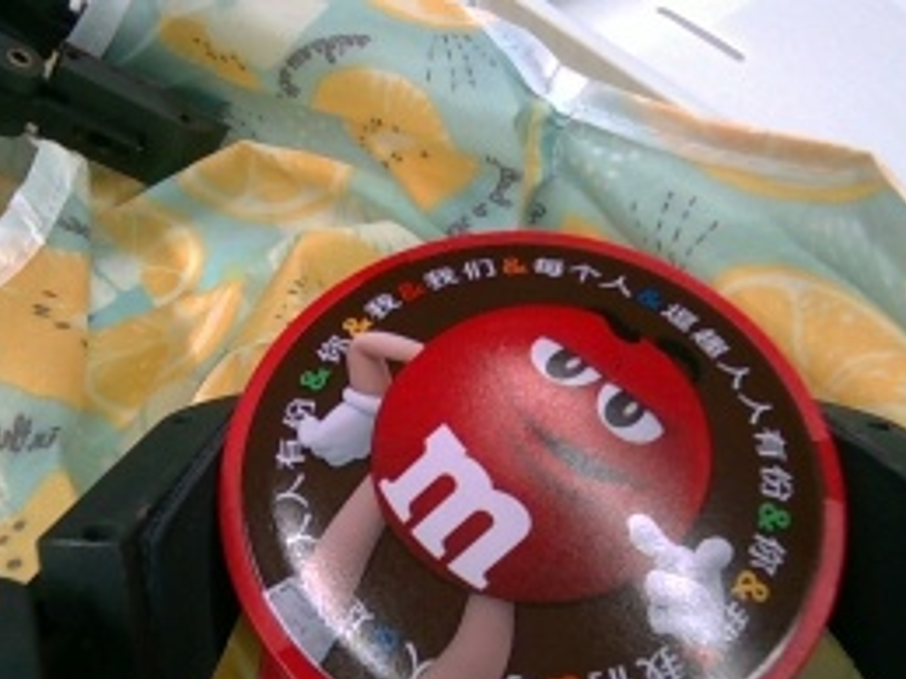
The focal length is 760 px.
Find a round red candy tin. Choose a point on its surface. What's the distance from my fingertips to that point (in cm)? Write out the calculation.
Where the fingertips would meet: at (512, 478), depth ≈ 11.2 cm
Round red candy tin: at (533, 477), depth ≈ 8.3 cm
Forward = object depth − fingertip depth = 8.3 − 11.2 = -2.9 cm
Right of the fingertips ≈ 0.0 cm
Down from the fingertips ≈ -0.2 cm
Straight-line distance = √(forward² + right² + down²) = √((-2.9)² + 0.0² + (-0.2)²) = 2.9 cm
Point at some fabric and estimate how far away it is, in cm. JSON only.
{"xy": [36, 299], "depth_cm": 11.5}
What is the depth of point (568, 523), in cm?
8.1
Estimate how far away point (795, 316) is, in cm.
11.6
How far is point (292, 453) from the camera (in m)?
0.086
